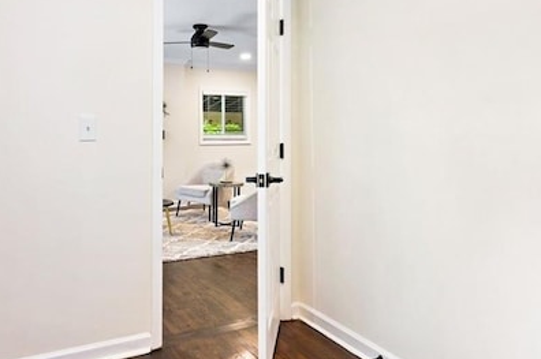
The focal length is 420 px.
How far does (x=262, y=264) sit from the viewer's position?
6.44 feet

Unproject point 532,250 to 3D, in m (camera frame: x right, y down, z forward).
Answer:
(0.90, 0.25, 1.63)

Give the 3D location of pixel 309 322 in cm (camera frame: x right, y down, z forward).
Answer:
(22, 88, 269)

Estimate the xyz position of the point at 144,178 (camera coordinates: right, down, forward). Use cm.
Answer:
(-68, -1, 218)

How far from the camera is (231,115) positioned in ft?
25.0

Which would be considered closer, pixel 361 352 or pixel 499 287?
pixel 499 287

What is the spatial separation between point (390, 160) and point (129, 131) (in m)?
1.32

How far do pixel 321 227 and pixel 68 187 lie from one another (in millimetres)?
1452

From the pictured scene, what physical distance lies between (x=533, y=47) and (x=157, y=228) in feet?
5.88

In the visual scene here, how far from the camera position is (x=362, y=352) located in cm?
231

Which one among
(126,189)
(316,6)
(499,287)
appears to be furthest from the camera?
(316,6)

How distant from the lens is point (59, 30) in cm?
190

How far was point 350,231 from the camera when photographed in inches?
94.2

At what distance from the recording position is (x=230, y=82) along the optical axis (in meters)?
7.50

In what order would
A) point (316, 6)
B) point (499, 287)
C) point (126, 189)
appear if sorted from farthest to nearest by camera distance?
point (316, 6) > point (126, 189) > point (499, 287)

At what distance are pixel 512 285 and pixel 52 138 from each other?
2.03 metres

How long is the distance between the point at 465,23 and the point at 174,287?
2572mm

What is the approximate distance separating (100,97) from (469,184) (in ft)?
5.63

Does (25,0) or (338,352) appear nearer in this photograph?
(25,0)

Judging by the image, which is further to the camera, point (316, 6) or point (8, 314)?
point (316, 6)

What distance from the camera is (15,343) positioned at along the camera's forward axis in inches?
74.0

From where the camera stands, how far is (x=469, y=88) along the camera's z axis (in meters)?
1.79

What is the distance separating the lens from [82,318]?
204 centimetres
